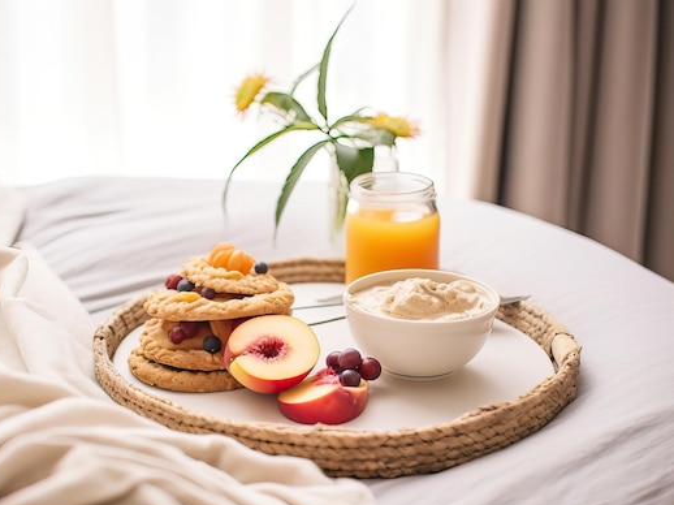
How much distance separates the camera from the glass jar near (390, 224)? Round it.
approx. 120 cm
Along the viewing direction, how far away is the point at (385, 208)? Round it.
approx. 120 cm
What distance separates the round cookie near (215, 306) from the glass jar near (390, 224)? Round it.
approx. 22 cm
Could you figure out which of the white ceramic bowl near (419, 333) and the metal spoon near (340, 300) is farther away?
the metal spoon
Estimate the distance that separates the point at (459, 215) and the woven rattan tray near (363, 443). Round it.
approx. 53 cm
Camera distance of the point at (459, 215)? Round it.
approx. 141 cm
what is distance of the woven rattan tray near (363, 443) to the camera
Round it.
approx. 94 cm
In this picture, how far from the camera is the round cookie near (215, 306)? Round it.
approx. 105 cm
